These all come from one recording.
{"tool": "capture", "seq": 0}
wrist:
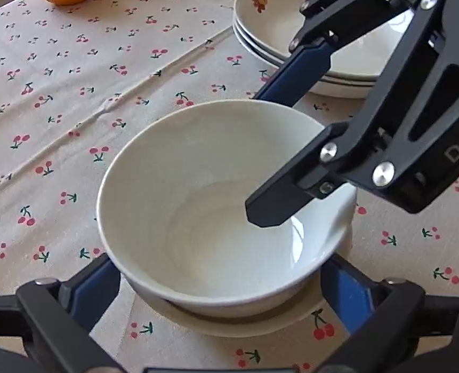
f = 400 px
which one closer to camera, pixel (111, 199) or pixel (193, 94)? pixel (111, 199)
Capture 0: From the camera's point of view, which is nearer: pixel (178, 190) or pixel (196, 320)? pixel (196, 320)
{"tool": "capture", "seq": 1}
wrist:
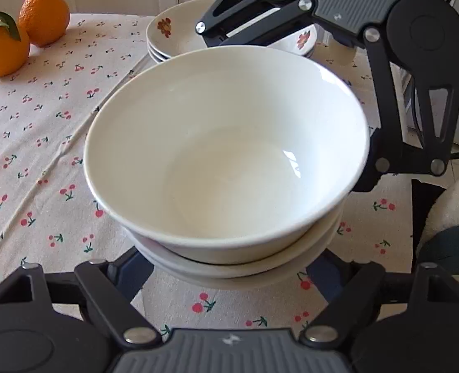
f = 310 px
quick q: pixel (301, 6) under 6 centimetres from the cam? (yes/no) No
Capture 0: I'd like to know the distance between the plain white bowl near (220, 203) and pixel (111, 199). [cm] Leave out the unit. 5.7
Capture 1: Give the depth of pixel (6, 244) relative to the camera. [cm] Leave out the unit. 19.4
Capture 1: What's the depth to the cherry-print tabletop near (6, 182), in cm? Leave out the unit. 22.7
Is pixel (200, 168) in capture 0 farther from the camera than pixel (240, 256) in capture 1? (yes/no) Yes
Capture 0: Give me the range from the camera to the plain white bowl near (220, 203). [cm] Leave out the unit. 19.8
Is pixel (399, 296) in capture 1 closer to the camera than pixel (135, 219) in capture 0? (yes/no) Yes
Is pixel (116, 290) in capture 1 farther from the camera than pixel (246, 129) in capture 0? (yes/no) No
